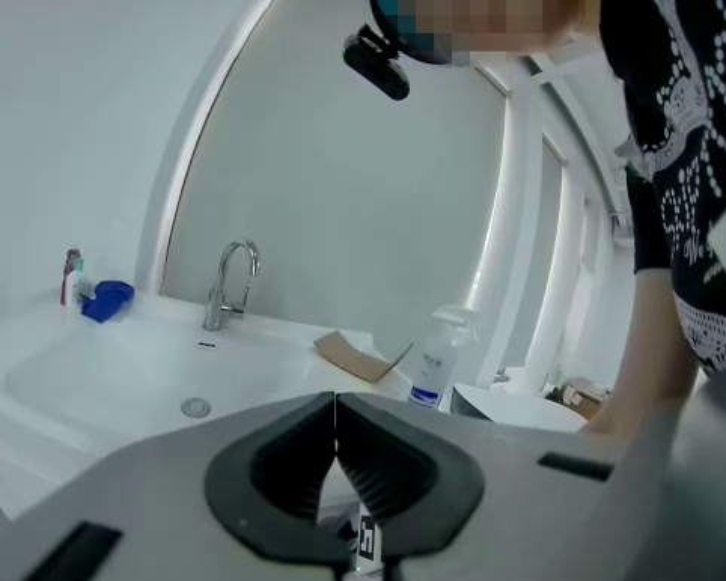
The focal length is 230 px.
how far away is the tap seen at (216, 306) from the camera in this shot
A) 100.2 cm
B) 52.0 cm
B) 52.0 cm
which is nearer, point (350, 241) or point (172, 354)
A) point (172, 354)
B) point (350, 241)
A) point (172, 354)
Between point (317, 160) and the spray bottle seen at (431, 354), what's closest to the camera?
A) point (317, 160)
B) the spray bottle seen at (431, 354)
B) the spray bottle seen at (431, 354)
